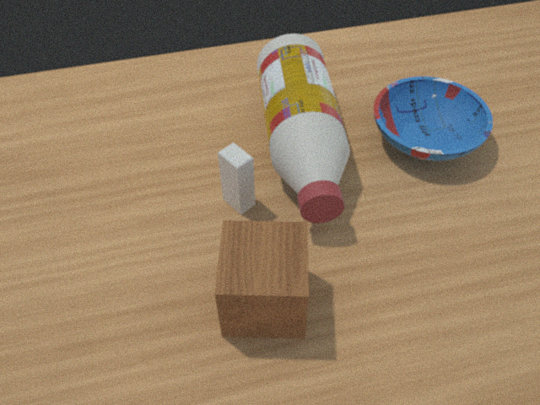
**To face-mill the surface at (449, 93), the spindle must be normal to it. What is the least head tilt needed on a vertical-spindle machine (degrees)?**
62

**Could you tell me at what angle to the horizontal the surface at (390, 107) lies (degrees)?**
49

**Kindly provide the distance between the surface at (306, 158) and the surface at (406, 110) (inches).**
5.3

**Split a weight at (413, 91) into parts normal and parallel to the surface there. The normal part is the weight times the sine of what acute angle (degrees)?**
33

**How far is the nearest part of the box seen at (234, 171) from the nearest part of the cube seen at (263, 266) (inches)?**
1.8

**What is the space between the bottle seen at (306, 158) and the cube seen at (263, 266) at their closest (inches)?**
1.0

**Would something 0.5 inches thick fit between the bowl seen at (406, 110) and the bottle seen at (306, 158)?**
yes

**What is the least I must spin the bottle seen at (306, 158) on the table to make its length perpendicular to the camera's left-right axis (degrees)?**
6

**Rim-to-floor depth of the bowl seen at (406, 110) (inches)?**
1.0

